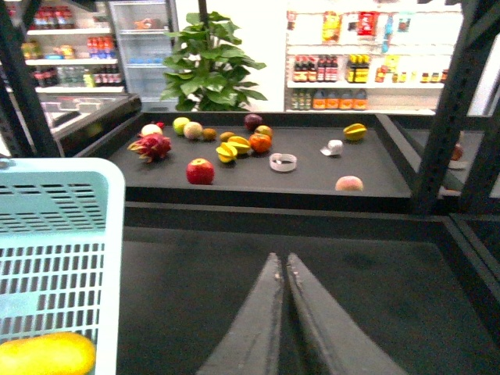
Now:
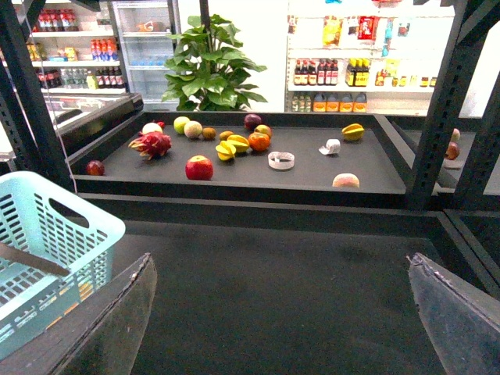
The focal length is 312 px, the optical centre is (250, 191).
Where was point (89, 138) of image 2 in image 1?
[88, 141]
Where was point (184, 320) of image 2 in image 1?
[189, 333]
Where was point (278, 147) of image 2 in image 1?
[279, 148]
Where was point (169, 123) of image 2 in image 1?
[169, 124]
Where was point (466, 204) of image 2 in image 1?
[472, 207]
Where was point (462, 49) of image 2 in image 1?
[471, 52]
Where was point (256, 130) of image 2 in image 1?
[257, 130]
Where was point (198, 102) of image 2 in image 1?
[197, 101]
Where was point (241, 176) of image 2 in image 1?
[243, 179]
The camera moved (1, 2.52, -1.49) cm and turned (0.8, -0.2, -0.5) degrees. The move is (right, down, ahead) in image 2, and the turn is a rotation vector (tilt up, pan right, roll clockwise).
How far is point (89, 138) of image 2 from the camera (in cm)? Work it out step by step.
Same point in image 1: (88, 141)
Lens distortion: small
With the camera's turn undone = (88, 141) rotated by (-0.8, 0.2, 0.5) degrees = (90, 144)
Shift in y = 144 - 138 = 6 px, too small to triangulate
Depth by eye ≈ 122.6 cm
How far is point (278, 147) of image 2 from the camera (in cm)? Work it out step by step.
Same point in image 1: (279, 148)
Lens distortion: small
With the camera's turn undone = (279, 148) rotated by (-0.8, 0.2, 0.5) degrees = (280, 153)
Shift in y = 153 - 147 = 6 px, too small to triangulate
Depth by eye ≈ 131.2 cm
